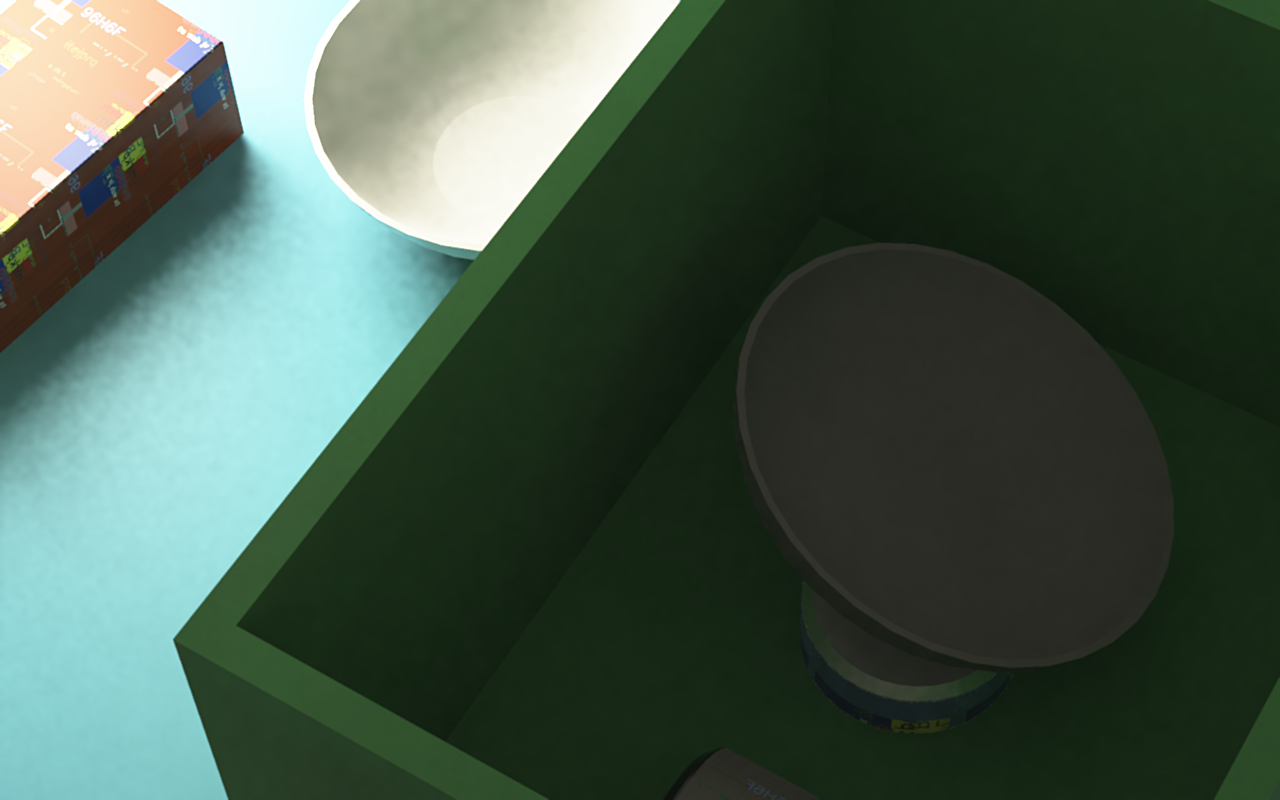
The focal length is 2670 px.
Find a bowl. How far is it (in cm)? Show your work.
Position in the image: (951, 459)
Opposite edges: (767, 298), (1133, 624)
Size in the image = sqrt((1133 - 767)**2 + (624 - 298)**2) = 490 px
True size ~ 17.7 cm
Distance = focal length * true size / size in the image = 2670 * 17.7 / 490 = 96.4 cm
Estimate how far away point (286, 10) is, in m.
1.23
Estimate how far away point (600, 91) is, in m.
1.18
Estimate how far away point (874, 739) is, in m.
1.01
